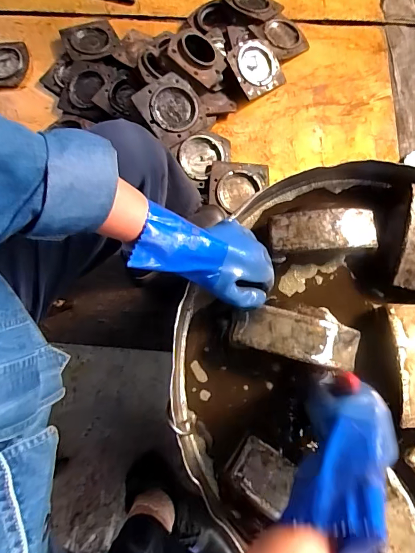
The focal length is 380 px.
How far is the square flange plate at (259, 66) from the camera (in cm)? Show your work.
Opposite edges: (241, 41), (268, 92)
True size ≈ 18.5 cm
Size in pixels = √((268 - 241)² + (92 - 41)²) = 58 px
Distance = focal length · true size / size in pixels = 380 · 18.5 / 58 = 121.2 cm
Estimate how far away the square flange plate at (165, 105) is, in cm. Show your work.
Opposite edges: (152, 82), (188, 136)
True size ≈ 18.0 cm
Size in pixels = √((188 - 152)² + (136 - 82)²) = 65 px
Distance = focal length · true size / size in pixels = 380 · 18.0 / 65 = 105.2 cm
